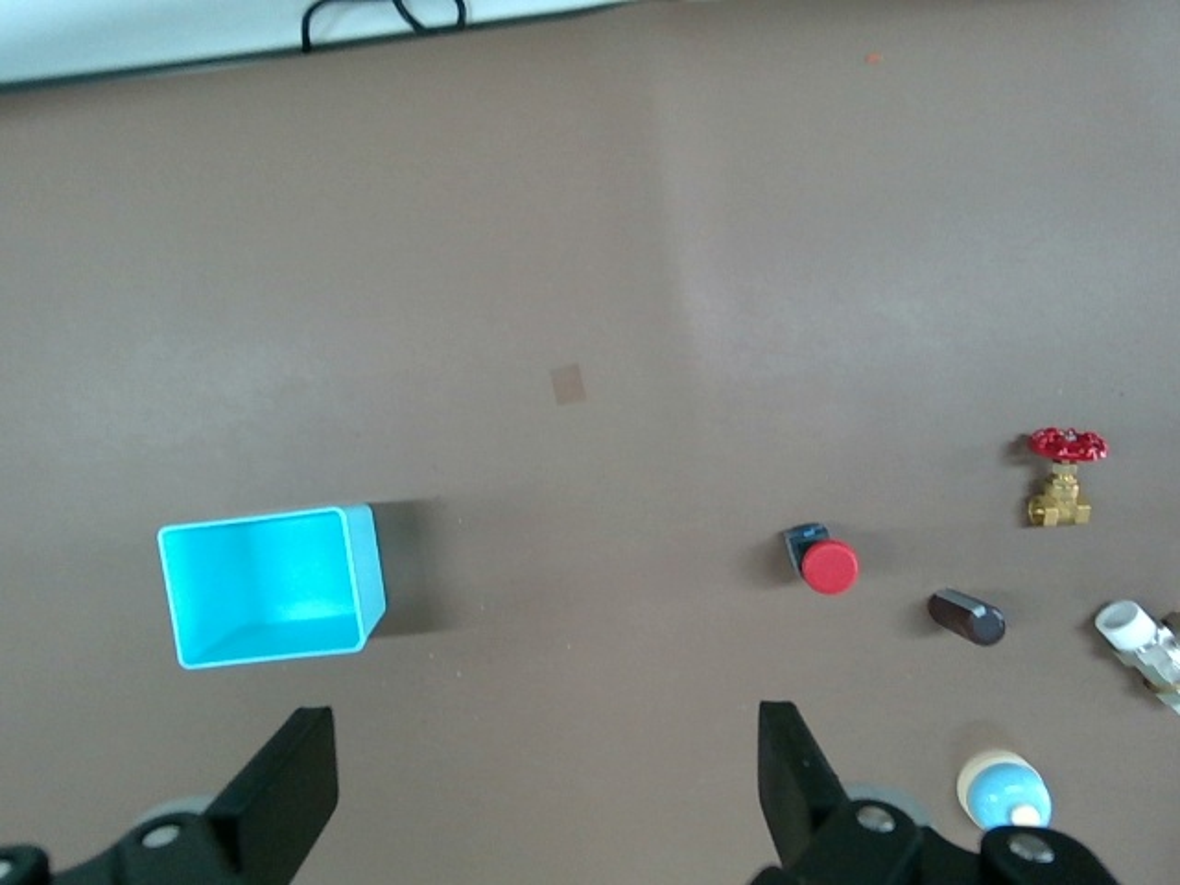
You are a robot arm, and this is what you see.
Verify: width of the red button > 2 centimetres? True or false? True
